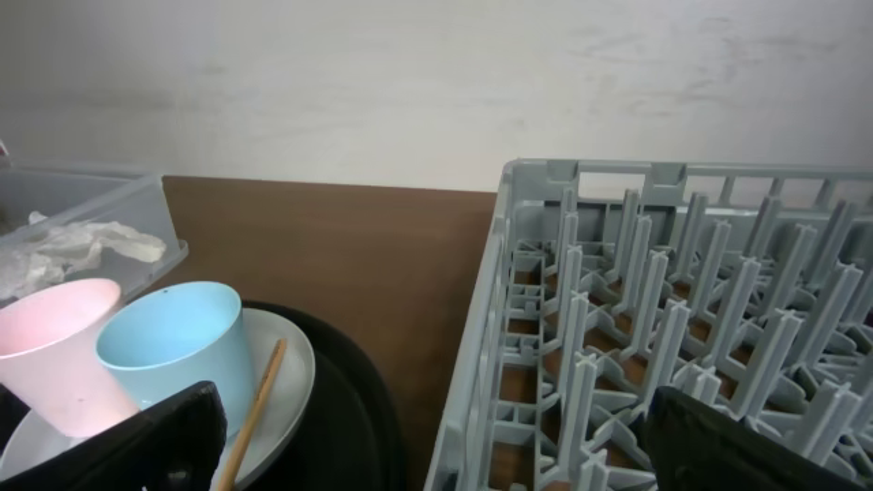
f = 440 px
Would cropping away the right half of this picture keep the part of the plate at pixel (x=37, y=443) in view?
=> yes
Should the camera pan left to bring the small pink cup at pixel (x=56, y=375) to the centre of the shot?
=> yes
